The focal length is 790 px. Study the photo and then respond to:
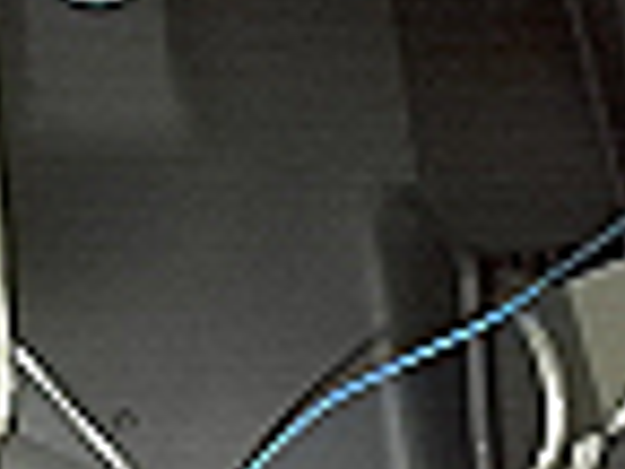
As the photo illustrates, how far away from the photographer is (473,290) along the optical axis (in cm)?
41.5

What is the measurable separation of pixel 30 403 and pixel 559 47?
0.43 metres

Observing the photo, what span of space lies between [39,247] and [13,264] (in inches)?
0.56

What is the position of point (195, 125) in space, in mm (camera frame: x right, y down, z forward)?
(-62, -59, 440)

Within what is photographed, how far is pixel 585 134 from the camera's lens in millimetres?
571

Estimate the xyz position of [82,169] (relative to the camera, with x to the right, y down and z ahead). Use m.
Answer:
(-0.115, -0.033, 0.421)

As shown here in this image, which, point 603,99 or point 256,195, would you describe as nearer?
point 256,195

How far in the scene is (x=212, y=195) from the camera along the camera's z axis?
435 millimetres

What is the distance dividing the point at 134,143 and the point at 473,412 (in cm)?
22.9

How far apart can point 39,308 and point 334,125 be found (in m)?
0.18

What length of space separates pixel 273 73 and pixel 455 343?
0.18 m

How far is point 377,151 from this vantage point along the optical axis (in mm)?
462

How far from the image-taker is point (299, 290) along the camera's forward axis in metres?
0.44

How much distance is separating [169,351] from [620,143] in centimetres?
35.9

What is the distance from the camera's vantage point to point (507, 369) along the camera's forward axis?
40.5 centimetres

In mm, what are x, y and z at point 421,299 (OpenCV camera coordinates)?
(61, 37, 438)

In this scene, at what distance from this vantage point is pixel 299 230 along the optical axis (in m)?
0.44

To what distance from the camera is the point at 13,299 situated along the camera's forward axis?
1.320ft

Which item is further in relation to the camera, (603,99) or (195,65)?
(603,99)

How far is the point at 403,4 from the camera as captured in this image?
1.771 ft
